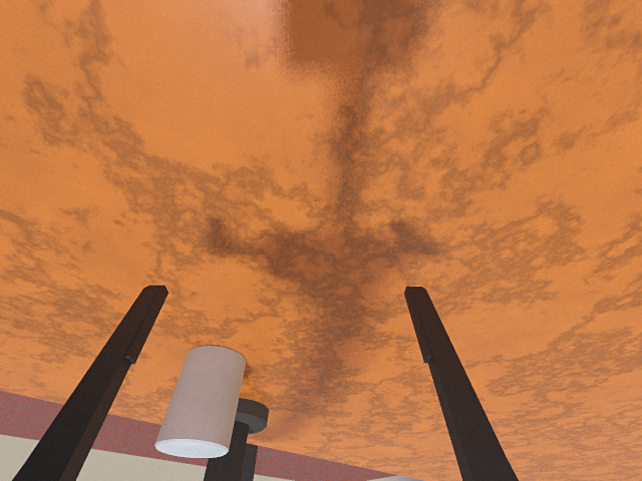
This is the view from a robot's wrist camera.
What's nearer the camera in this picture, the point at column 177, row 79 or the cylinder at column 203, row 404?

the point at column 177, row 79

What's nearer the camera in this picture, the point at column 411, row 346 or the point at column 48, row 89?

the point at column 48, row 89

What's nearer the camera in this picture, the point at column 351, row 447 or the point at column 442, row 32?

the point at column 442, row 32

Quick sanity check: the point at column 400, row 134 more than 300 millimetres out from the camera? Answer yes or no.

no

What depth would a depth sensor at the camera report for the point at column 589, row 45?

116 millimetres

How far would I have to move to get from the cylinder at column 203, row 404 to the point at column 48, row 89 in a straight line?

234 millimetres

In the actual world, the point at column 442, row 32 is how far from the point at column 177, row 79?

110 millimetres

